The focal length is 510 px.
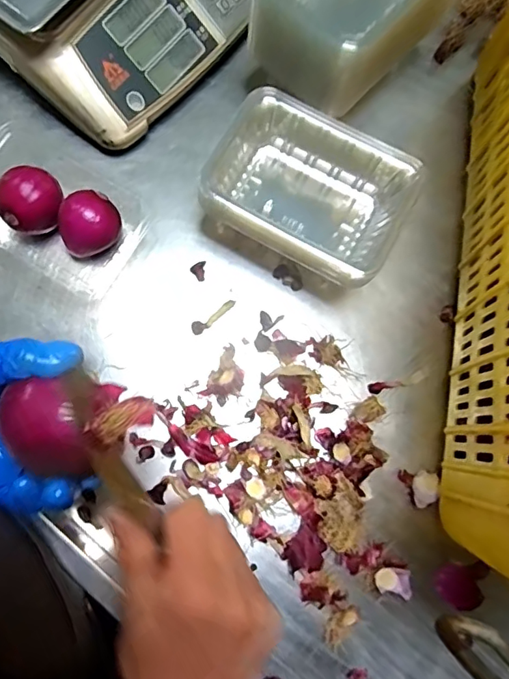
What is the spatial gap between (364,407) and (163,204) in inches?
11.58

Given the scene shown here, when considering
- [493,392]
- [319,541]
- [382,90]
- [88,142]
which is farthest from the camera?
[382,90]

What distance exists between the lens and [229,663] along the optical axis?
0.853 feet

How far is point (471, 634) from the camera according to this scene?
294 mm

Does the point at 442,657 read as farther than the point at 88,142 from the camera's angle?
No

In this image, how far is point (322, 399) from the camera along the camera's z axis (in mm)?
507

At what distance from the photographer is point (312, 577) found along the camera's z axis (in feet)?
1.56

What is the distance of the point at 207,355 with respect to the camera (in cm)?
50.4

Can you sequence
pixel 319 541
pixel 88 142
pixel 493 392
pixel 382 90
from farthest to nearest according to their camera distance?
pixel 382 90 > pixel 88 142 > pixel 319 541 > pixel 493 392

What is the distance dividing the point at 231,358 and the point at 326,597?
0.22m

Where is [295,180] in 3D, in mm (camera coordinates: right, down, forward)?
(40, -167, 535)

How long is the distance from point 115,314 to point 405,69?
17.72 inches

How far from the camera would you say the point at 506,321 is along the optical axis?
40.7 cm

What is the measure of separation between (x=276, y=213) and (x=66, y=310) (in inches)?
9.24

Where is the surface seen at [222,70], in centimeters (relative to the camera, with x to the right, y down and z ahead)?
(-4.0, -31.8, 58.8)

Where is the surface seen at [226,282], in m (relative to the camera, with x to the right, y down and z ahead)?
(-0.031, -0.060, 0.522)

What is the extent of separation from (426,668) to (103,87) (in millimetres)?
630

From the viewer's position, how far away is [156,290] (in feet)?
1.69

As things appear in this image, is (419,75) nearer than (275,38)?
No

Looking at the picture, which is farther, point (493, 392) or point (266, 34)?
point (266, 34)

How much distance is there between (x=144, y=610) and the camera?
0.26 metres

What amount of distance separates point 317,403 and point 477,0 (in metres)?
0.53

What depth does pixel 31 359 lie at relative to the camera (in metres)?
0.25
